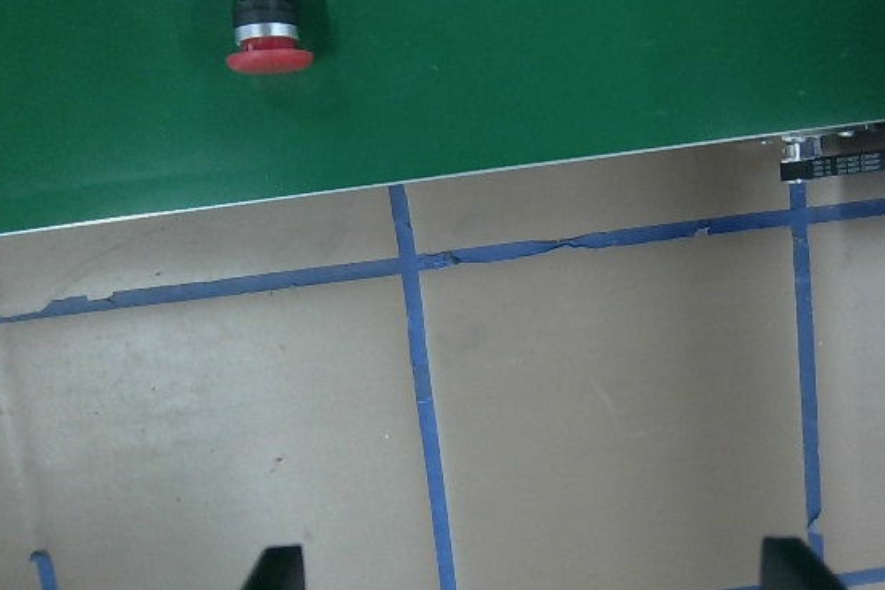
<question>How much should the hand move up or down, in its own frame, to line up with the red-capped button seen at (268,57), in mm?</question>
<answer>141 mm up</answer>
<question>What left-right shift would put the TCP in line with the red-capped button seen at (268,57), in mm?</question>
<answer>105 mm to the left</answer>
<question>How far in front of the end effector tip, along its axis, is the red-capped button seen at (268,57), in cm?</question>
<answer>19.8 cm</answer>
